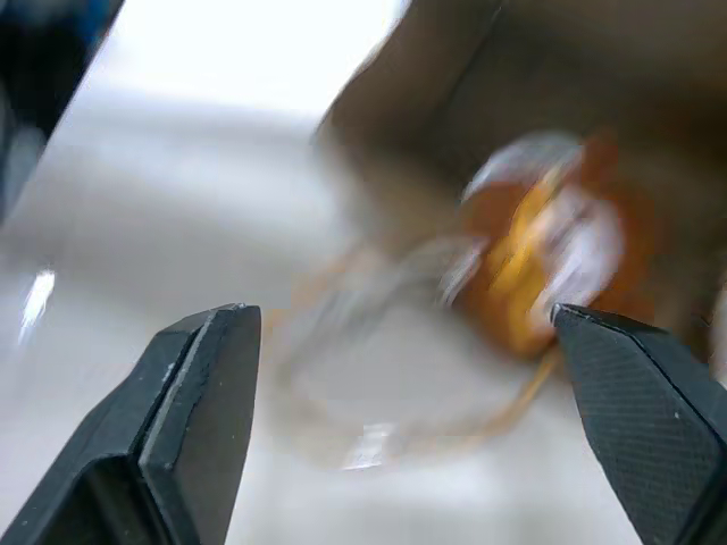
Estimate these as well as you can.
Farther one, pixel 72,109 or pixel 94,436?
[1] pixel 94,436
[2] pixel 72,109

2

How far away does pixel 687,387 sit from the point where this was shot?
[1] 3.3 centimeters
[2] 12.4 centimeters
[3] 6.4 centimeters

3

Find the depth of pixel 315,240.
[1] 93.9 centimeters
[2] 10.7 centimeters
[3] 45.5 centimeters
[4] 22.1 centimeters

4

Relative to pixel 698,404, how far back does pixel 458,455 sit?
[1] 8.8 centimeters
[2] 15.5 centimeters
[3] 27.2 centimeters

1

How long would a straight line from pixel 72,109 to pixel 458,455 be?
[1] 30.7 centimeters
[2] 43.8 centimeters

1

